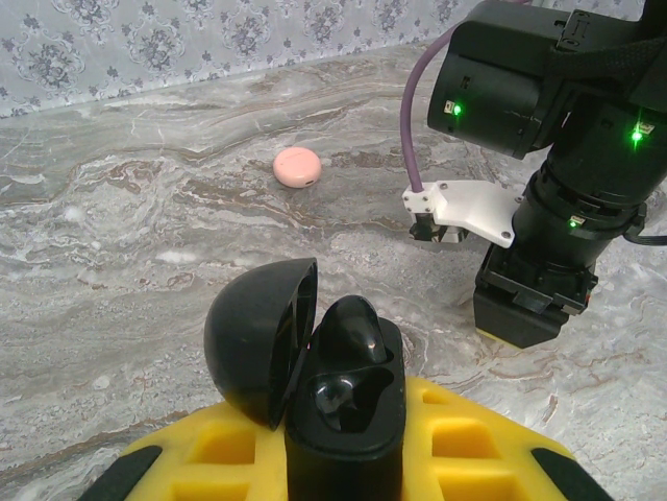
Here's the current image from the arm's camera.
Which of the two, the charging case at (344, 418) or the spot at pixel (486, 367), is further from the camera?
The spot at pixel (486, 367)

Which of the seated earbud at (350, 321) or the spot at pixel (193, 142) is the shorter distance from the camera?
The seated earbud at (350, 321)

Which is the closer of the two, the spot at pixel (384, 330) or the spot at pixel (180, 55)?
The spot at pixel (384, 330)

